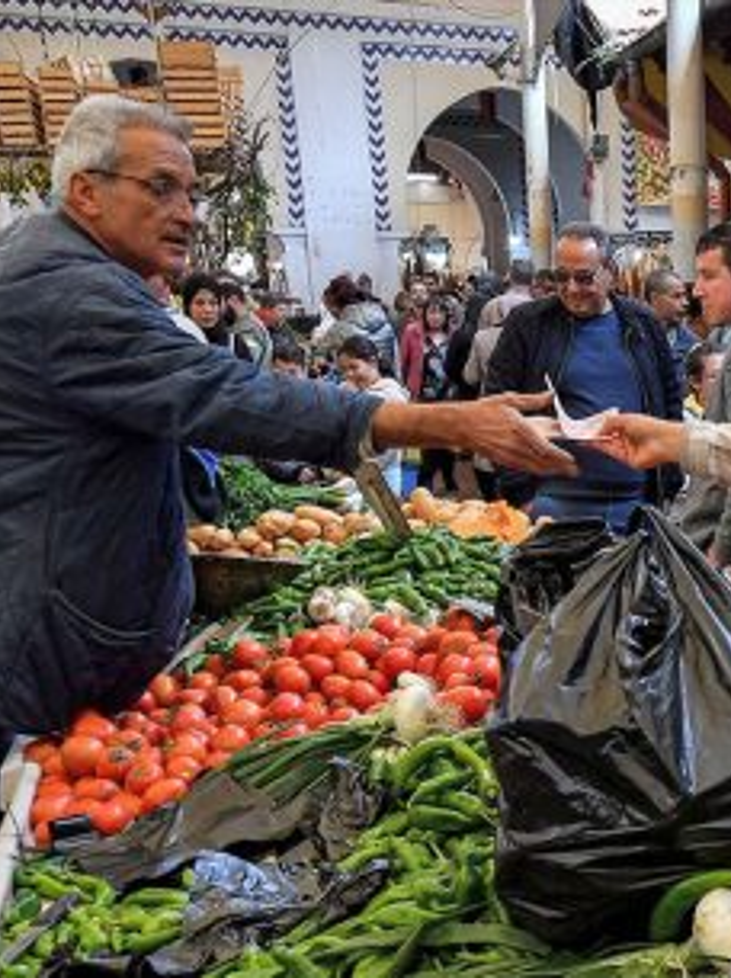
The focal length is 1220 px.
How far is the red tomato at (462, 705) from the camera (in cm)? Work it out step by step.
Endpoints: (437, 705), (493, 705)
Real size ≈ 12.0 cm
Size in the image = 493 - 437 = 56 px
Distance from the camera = focal length × real size / size in the image = 1220 × 12.0 / 56 = 261.4 cm
